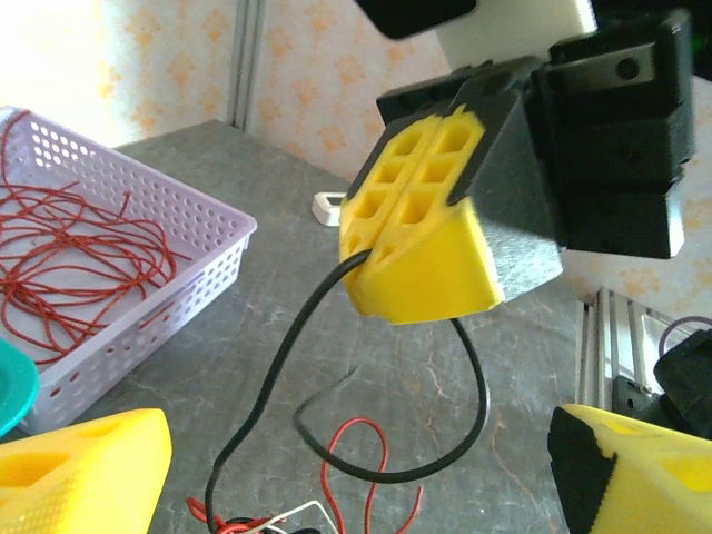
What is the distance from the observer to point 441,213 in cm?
11.1

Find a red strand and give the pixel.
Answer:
[385, 451]

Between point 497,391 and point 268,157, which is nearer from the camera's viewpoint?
point 497,391

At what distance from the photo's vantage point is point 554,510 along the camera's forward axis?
0.377 metres

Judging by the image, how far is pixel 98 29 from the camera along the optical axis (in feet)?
1.805

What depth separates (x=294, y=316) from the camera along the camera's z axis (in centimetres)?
47.5

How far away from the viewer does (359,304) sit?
0.398ft

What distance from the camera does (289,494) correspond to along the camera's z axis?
1.081 ft

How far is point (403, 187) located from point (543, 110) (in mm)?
49

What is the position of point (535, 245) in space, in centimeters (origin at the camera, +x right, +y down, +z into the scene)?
(5.4, -0.7, 12.7)

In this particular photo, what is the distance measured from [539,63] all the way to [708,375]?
376 mm

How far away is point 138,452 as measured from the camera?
84 millimetres

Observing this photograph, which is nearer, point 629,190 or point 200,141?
point 629,190

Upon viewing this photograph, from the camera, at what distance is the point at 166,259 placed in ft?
1.597

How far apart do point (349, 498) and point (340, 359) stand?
138 millimetres

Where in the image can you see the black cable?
(481, 384)

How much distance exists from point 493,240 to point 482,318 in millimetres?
472

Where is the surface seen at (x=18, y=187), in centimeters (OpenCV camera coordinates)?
(-39.0, -9.5, 50.9)

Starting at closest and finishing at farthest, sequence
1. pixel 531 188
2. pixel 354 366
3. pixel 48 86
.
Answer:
1. pixel 531 188
2. pixel 354 366
3. pixel 48 86
